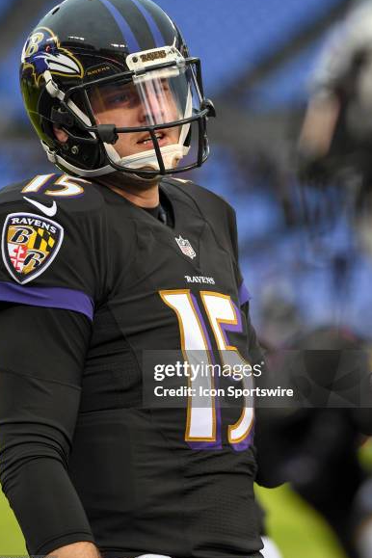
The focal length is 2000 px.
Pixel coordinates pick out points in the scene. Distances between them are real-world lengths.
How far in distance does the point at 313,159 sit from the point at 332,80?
53 centimetres

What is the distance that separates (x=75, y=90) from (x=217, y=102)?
1265 centimetres

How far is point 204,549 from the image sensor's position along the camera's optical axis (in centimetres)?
309

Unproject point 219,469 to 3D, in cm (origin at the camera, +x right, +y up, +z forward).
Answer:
(5, -30, 318)

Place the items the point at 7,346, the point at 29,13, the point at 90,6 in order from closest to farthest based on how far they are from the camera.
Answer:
1. the point at 7,346
2. the point at 90,6
3. the point at 29,13

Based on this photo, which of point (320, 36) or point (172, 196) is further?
point (320, 36)

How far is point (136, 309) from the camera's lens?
10.4ft

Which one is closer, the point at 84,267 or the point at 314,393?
the point at 84,267

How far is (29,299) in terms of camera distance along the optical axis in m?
3.03

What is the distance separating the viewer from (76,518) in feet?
9.30

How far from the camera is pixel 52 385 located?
117 inches

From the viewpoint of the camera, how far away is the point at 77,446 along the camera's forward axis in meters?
3.13

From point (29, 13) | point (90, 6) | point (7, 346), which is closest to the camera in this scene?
point (7, 346)

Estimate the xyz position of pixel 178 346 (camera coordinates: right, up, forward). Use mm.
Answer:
(-12, -109, 3221)

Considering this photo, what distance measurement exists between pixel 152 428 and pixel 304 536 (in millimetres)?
7108

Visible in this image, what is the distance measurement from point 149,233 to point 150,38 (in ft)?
1.54

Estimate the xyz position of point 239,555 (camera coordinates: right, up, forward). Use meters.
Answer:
(0.09, -0.44, 3.18)

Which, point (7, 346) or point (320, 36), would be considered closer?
point (7, 346)

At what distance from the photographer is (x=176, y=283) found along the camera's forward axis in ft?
10.9

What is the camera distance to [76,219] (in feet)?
10.5

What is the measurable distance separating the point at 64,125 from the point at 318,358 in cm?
76

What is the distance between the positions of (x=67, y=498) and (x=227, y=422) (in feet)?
1.64

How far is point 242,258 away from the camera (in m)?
16.9
